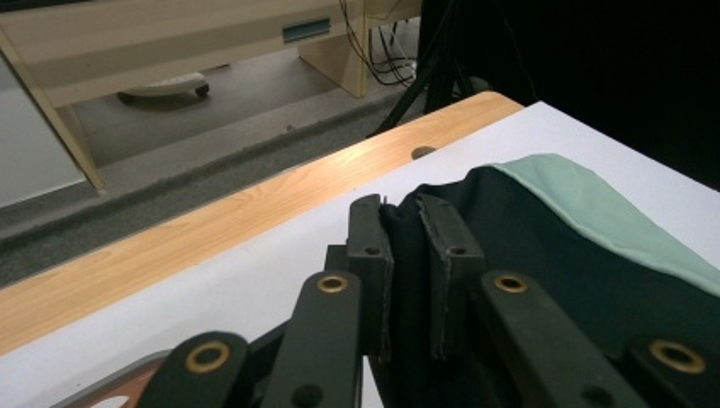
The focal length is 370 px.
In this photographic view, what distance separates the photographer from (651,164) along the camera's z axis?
1.719 ft

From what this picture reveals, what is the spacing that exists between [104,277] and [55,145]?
1.036m

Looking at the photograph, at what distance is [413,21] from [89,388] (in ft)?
8.252

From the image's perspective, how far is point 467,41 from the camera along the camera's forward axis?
1.440 metres

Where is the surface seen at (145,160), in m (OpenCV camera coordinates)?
(-0.826, -0.164, 1.413)

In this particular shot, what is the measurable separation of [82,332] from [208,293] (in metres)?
0.107

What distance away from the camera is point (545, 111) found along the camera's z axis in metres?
0.617

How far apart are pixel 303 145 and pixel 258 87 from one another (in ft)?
1.763

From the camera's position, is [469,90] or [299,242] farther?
[469,90]

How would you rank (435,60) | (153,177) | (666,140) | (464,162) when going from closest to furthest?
(464,162) → (666,140) → (153,177) → (435,60)

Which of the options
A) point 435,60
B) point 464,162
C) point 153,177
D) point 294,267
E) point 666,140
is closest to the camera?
point 294,267

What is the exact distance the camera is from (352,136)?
158.1cm

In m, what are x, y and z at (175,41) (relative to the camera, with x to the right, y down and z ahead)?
(-0.599, -0.528, 1.194)

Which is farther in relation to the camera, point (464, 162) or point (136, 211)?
point (136, 211)

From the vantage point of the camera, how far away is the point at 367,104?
69.40 inches

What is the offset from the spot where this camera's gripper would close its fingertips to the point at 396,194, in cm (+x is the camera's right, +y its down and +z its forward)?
(3.6, -1.7, 34.7)

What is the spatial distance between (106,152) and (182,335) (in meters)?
1.435

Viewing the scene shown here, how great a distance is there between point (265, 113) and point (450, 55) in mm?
842

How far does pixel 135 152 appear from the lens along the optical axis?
144.9 centimetres

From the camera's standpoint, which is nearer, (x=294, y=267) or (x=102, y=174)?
(x=294, y=267)

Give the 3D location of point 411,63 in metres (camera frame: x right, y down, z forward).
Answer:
(0.298, -0.782, 2.061)

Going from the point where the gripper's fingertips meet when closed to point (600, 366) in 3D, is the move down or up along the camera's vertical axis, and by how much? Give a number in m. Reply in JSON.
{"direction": "down", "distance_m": 0.017}

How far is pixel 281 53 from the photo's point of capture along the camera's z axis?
212.3 cm

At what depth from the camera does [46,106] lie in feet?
3.510

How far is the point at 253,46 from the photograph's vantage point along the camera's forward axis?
136.3 cm

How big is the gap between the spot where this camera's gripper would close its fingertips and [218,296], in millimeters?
292

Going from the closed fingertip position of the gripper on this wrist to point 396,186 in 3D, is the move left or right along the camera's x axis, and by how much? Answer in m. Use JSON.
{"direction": "right", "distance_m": 0.038}
